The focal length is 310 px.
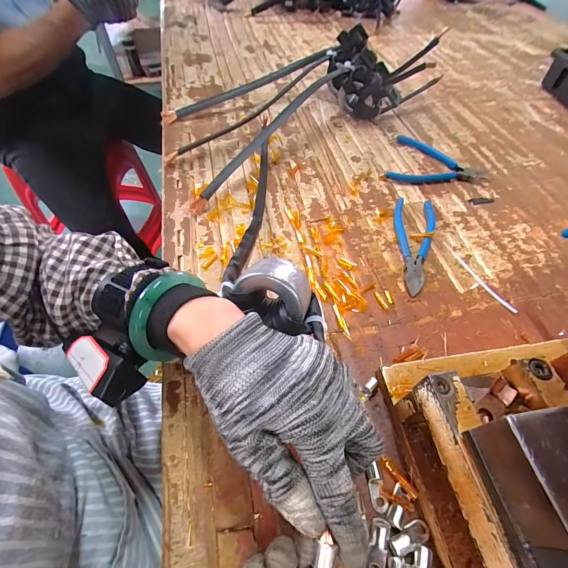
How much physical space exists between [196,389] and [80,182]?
0.849m

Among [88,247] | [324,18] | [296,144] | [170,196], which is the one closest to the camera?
[88,247]

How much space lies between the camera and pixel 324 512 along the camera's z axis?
0.490 feet

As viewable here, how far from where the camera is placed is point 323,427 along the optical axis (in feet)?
0.507

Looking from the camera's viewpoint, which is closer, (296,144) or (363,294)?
(363,294)

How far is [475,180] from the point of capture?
1.453ft

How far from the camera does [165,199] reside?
400mm

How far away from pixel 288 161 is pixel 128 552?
1.578ft

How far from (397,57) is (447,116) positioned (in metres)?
0.248

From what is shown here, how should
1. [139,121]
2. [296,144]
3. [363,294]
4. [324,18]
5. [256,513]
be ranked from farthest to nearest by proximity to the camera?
[139,121], [324,18], [296,144], [363,294], [256,513]

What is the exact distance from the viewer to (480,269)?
0.357 meters

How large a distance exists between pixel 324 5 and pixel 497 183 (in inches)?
25.70

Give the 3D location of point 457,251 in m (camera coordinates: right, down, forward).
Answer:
(0.210, -0.039, 0.372)

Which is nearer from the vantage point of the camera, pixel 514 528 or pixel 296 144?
pixel 514 528

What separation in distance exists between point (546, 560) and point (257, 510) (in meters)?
0.164

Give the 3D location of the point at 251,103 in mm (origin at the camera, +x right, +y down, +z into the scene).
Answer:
(-58, -323, 551)

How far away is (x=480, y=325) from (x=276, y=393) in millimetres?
257

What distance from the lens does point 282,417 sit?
6.09 inches

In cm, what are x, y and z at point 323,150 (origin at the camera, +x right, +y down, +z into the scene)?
(6.2, -20.7, 47.6)

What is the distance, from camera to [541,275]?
353mm

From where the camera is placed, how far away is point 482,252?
37.1 cm

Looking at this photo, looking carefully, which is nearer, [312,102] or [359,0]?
[312,102]

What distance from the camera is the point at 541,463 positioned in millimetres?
132
